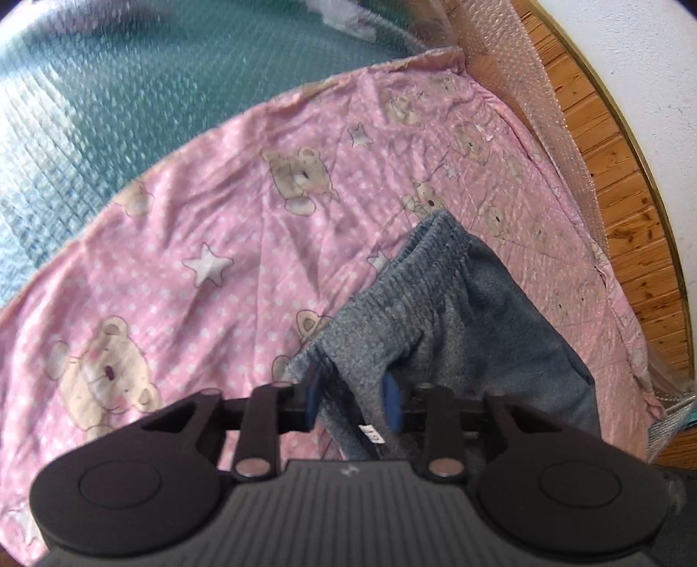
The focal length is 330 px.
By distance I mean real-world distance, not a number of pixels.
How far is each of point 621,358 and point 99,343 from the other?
947 mm

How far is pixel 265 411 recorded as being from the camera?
0.265ft

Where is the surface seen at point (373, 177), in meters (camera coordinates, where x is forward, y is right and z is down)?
(0.266, 0.020, -0.101)

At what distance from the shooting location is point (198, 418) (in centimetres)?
7.3

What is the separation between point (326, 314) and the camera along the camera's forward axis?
0.664 feet

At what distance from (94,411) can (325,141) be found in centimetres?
25.1

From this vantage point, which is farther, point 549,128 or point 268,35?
point 549,128

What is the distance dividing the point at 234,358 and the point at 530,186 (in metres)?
0.538

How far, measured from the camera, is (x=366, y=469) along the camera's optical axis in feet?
0.197

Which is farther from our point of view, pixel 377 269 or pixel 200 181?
pixel 377 269

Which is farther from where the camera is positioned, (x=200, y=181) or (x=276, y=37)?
(x=276, y=37)

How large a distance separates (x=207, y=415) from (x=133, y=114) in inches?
8.81

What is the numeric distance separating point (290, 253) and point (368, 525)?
17.4 cm

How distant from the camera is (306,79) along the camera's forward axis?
0.891 feet

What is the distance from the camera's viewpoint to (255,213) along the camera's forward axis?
0.195 metres

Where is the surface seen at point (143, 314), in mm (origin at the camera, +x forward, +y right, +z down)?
(142, -106, 10)

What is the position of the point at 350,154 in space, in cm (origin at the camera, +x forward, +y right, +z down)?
(25.9, 0.0, -12.1)

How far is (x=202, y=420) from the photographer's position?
0.073 meters

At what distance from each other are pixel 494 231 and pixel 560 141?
0.883 ft

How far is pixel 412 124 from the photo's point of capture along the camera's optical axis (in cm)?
33.0

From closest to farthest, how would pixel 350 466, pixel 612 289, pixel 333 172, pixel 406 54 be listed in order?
1. pixel 350 466
2. pixel 333 172
3. pixel 406 54
4. pixel 612 289

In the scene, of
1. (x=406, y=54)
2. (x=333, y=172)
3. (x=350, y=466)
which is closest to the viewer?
(x=350, y=466)

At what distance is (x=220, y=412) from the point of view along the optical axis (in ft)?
0.278
